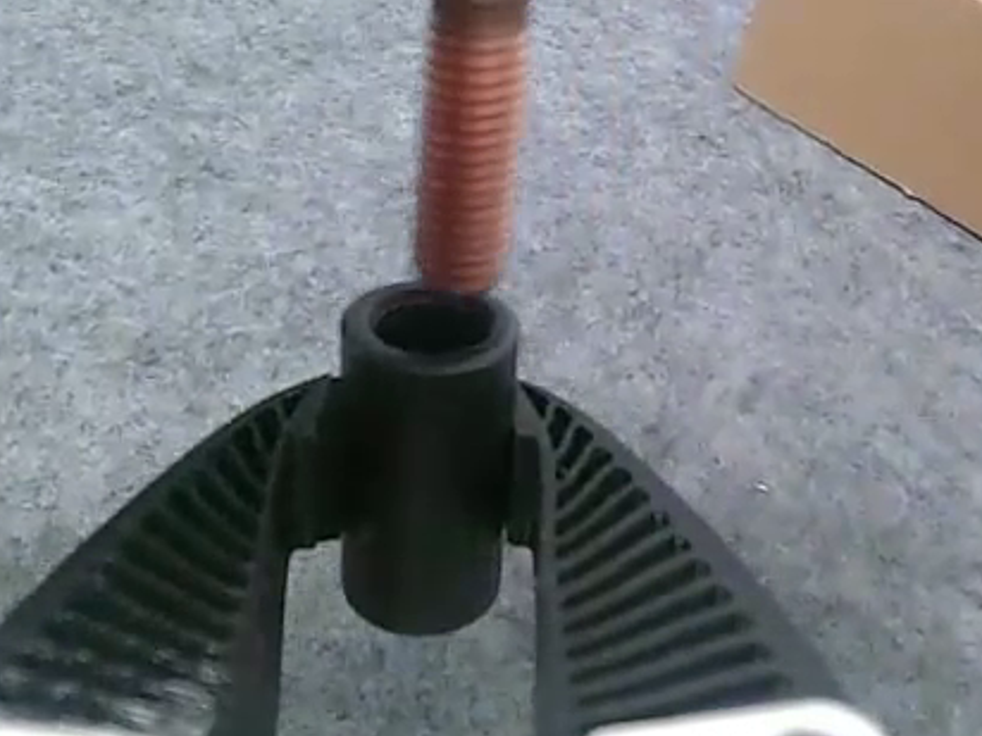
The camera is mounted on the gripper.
Along whichever side is longest, how long is the sleeve?
(A) 0.176 meters (B) 0.042 meters (C) 0.020 meters (D) 0.086 meters
Answer: B
Exceeds 0.011 meters in width: the sleeve?
(A) Yes (B) No
Answer: A
Find the depth of the sleeve.
(A) 0.118 meters (B) 0.055 meters
Answer: A
